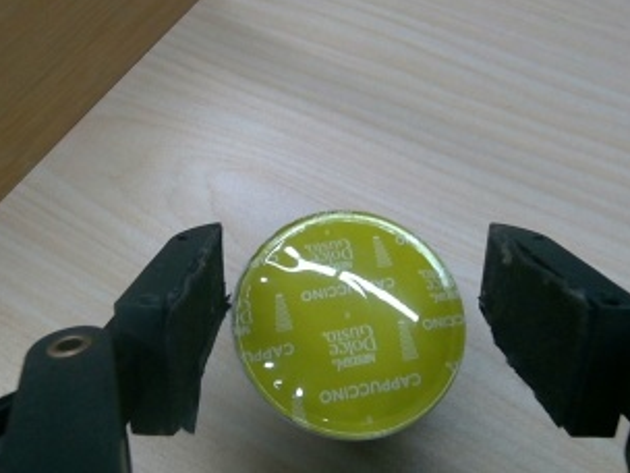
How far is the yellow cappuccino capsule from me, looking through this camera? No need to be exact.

9 cm

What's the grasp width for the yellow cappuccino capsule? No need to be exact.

4 cm

